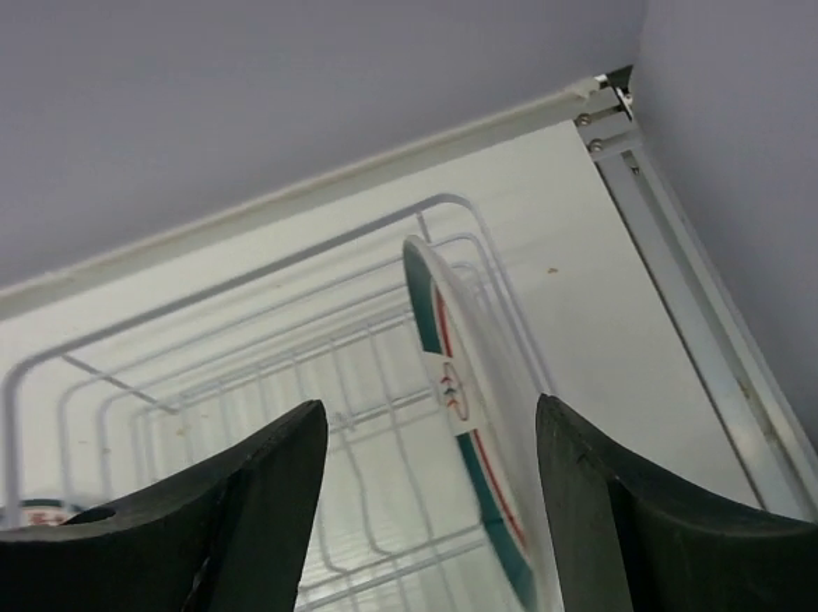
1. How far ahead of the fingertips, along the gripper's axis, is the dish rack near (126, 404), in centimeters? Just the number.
16
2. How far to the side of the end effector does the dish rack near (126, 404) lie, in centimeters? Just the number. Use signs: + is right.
-25
